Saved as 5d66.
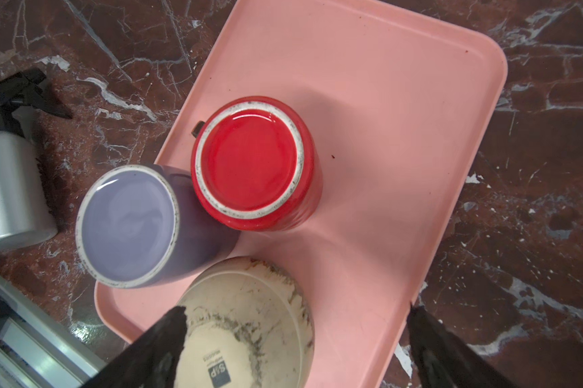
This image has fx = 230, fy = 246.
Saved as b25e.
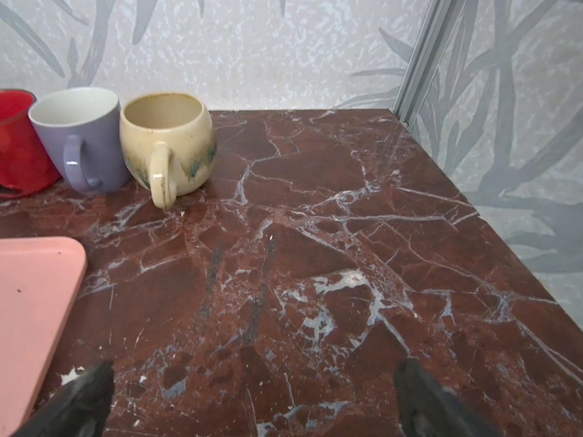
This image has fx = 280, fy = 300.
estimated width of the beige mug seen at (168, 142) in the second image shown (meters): 0.09
